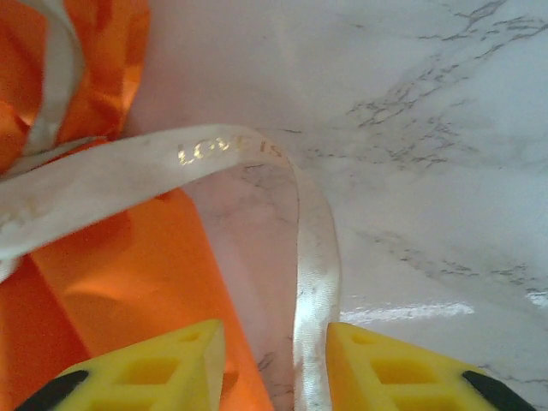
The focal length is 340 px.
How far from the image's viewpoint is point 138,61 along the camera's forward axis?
163 millimetres

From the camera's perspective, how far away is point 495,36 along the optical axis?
0.439 ft

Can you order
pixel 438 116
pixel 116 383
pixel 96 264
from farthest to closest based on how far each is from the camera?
pixel 438 116
pixel 96 264
pixel 116 383

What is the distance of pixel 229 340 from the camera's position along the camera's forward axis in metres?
0.14

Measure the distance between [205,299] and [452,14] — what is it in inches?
6.10

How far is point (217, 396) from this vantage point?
8.8cm

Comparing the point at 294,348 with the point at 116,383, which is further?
the point at 294,348

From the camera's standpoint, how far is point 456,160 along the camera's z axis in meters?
0.15

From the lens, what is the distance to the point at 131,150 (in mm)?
135

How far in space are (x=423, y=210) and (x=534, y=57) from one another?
0.07 metres

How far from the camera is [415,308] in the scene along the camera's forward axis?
16.4 centimetres

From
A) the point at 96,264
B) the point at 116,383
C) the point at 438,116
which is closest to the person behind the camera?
the point at 116,383

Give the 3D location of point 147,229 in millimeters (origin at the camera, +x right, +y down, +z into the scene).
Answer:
(-49, 8, 130)

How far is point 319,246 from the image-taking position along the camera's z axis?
170mm

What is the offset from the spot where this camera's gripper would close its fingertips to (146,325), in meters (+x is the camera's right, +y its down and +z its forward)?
(-0.047, 0.007, 0.029)

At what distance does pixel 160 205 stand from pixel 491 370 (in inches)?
6.66

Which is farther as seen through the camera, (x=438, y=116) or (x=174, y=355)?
(x=438, y=116)

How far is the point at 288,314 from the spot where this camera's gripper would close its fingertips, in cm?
9.6

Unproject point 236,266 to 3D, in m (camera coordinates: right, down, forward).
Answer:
(-0.021, 0.033, 0.192)

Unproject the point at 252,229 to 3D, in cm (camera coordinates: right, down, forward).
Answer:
(-1.2, 1.2, 18.4)

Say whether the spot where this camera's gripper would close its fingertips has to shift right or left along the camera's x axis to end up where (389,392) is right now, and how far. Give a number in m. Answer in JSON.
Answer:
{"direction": "right", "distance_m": 0.019}

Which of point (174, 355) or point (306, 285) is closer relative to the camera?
point (174, 355)

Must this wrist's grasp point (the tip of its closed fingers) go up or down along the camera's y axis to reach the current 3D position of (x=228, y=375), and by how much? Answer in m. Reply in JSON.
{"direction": "down", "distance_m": 0.029}

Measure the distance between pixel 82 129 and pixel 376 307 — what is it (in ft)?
0.53

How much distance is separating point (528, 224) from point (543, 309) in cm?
3.9

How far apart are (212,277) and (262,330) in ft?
0.21

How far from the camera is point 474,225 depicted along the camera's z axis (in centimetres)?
14.9
